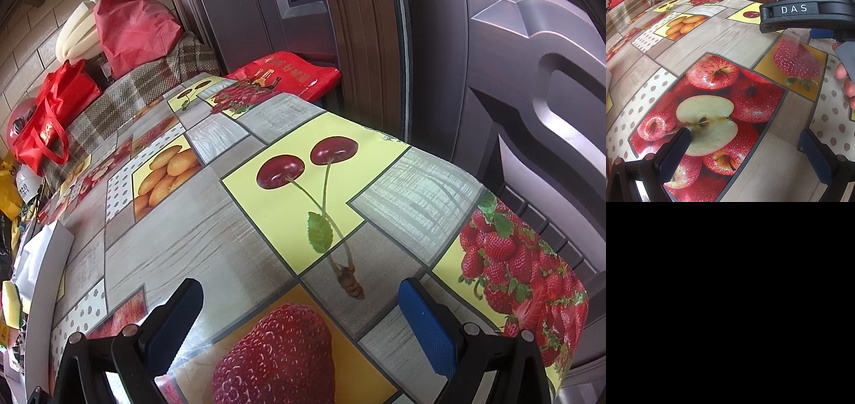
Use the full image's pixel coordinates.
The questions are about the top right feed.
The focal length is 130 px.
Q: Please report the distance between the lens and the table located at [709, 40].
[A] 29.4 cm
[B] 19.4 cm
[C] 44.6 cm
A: B
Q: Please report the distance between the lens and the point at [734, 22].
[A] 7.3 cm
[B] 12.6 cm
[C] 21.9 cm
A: C
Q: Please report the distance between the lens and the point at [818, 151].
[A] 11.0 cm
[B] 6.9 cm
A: B
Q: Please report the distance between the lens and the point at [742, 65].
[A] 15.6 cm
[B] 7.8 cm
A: A
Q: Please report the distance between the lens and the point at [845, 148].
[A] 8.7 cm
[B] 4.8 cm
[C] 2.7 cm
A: A
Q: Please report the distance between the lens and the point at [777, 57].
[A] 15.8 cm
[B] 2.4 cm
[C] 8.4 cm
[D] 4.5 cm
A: A
